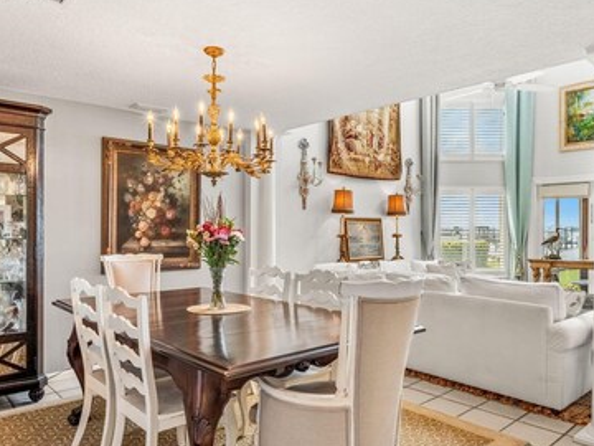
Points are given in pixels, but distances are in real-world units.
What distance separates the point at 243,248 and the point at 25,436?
2909mm

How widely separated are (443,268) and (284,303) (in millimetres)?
3372

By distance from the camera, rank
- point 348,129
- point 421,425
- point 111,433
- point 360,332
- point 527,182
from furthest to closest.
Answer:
point 527,182
point 348,129
point 421,425
point 111,433
point 360,332

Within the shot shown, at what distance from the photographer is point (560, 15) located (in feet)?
8.31

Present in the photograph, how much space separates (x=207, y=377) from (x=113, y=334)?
62 cm

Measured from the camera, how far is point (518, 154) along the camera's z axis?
8.11 metres

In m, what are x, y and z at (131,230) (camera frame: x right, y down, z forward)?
(-1.58, 0.08, 4.67)

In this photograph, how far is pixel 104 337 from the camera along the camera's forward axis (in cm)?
235

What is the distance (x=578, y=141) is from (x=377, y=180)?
3354mm

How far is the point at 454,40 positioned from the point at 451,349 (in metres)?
2.36

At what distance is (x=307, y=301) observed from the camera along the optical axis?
10.9ft

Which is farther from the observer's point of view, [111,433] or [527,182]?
[527,182]

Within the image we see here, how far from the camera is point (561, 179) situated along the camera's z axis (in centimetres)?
770

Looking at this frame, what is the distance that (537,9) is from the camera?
8.10ft

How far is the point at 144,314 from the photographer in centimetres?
202

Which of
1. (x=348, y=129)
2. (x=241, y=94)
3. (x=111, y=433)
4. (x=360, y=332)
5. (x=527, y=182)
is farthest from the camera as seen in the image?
(x=527, y=182)

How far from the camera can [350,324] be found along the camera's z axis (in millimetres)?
1757

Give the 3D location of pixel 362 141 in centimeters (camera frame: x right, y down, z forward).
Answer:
(96, -116, 698)

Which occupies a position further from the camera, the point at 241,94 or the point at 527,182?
the point at 527,182

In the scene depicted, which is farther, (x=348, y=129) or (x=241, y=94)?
(x=348, y=129)

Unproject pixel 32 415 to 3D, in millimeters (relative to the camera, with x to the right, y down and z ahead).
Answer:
(-1814, 1329, 3296)

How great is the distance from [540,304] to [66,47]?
3.62m

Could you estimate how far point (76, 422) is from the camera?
317 cm
